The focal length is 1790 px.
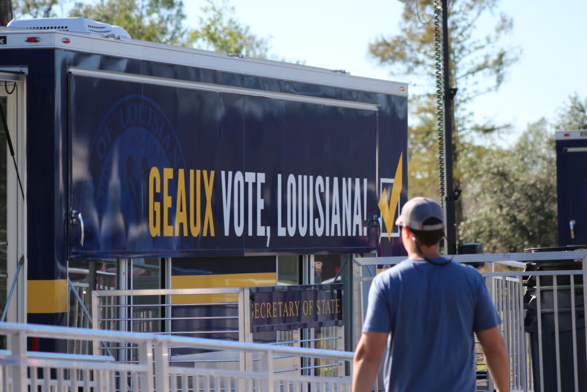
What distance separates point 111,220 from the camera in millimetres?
13969

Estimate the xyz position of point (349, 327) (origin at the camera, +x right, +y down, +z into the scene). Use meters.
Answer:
(0.56, 1.31, 17.94)

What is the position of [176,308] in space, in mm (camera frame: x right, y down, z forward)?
(-966, 931, 14844)

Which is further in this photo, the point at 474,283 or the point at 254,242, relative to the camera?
the point at 254,242

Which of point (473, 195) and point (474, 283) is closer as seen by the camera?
point (474, 283)

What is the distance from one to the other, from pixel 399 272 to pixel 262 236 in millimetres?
8756

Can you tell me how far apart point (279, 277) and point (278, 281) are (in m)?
0.07

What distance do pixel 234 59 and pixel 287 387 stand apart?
5668 millimetres

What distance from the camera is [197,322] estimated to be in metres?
15.0

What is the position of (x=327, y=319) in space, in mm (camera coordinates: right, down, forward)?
(312, 1152, 16672)

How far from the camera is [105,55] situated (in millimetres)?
14195

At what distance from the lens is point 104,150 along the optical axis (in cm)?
1398

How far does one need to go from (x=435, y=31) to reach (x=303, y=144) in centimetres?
1251

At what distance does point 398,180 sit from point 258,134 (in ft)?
10.7

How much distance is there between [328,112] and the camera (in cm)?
1784

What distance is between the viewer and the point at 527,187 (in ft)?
202

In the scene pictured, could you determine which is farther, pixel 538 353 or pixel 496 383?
pixel 538 353

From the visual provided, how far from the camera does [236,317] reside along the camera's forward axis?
49.3 feet

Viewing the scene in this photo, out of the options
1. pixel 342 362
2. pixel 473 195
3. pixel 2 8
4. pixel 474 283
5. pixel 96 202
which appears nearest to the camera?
pixel 474 283

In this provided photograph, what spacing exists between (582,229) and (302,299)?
11.6 meters

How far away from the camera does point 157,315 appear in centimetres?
1484

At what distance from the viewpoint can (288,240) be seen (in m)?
16.7

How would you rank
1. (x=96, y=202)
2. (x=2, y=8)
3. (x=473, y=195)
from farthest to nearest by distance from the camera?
(x=473, y=195)
(x=2, y=8)
(x=96, y=202)
